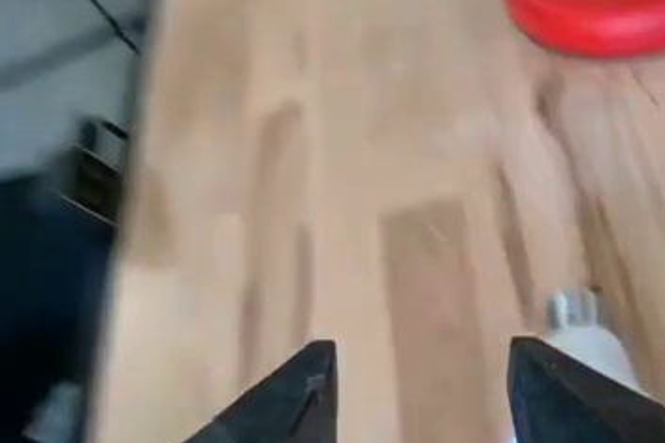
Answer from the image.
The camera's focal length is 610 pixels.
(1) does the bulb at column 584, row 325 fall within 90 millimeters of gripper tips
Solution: no
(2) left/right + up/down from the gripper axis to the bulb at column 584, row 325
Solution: 78 millimeters right, 58 millimeters down
